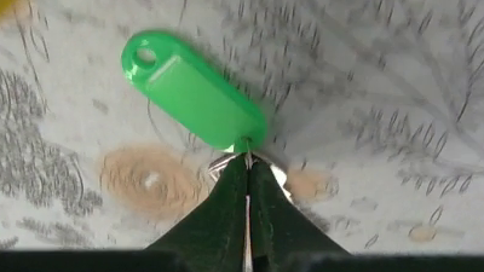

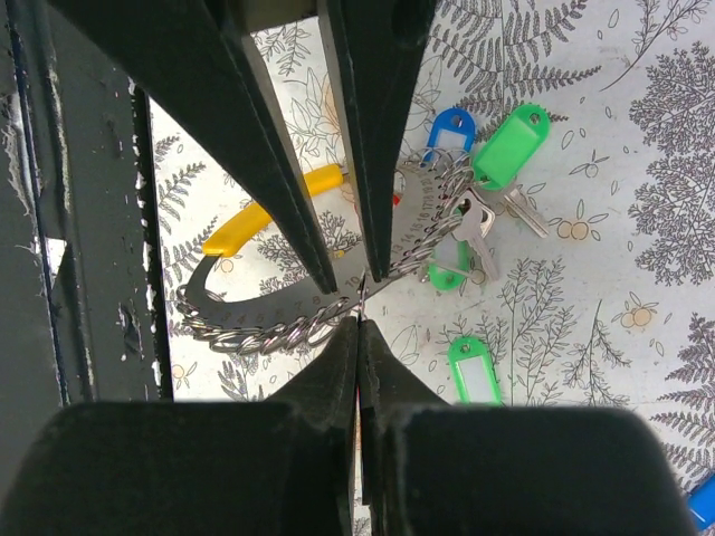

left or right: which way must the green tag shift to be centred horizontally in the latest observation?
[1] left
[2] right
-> 1
